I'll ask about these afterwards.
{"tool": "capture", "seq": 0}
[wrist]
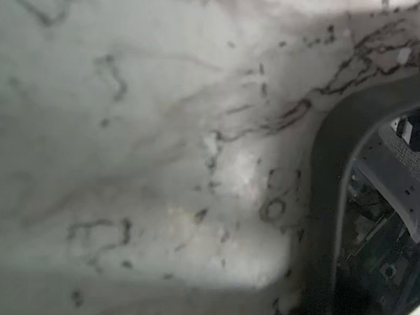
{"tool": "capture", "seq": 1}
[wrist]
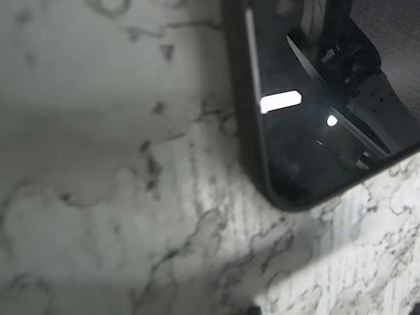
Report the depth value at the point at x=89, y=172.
approx. 74 mm
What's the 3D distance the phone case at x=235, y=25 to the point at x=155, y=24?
approx. 14 mm
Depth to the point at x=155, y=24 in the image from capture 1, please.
approx. 68 mm
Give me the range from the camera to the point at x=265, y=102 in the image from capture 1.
approx. 73 mm
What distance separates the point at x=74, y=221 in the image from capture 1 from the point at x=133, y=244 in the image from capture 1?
approx. 12 mm
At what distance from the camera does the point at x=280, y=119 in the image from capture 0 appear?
approx. 73 mm
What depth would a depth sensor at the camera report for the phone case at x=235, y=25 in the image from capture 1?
approx. 69 mm
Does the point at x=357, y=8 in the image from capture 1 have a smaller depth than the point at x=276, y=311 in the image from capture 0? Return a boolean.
true
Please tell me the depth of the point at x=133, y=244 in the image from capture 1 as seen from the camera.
approx. 82 mm
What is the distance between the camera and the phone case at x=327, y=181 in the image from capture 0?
approx. 75 mm
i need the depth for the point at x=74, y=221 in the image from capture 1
approx. 76 mm
